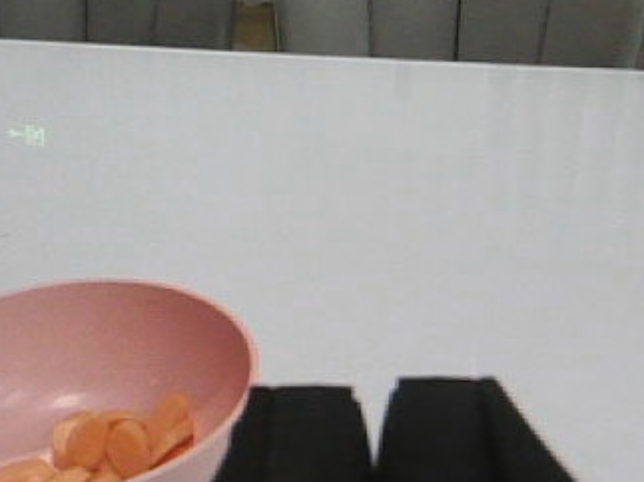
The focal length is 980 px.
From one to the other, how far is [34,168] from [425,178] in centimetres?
26.1

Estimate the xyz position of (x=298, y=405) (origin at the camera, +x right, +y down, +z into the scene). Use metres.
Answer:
(-0.003, 0.019, 0.112)

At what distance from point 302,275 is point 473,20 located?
0.865 metres

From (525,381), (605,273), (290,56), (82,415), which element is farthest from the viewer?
(290,56)

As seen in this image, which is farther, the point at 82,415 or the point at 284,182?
the point at 284,182

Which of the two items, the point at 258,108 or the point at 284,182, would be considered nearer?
the point at 284,182

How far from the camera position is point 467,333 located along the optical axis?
487 millimetres

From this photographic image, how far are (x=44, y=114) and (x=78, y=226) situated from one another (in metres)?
0.201

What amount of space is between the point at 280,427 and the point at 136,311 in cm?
31.8

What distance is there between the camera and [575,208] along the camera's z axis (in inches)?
24.31

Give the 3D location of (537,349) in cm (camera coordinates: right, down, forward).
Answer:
(10.4, 5.2, 47.5)

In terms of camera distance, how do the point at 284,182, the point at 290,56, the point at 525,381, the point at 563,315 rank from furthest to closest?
the point at 290,56 > the point at 284,182 > the point at 563,315 > the point at 525,381

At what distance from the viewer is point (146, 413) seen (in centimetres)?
41.3

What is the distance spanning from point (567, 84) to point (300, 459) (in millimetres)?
778

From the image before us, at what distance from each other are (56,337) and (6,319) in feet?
0.070

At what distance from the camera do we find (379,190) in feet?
2.094

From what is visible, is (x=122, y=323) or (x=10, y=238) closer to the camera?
(x=122, y=323)

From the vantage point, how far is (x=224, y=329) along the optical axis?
0.397 meters

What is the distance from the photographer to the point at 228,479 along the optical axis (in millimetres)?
97

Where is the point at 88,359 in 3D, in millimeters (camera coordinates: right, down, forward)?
(-97, 49, 418)

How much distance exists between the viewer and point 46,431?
406 mm

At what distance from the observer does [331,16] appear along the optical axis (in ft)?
4.149

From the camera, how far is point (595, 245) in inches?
22.47
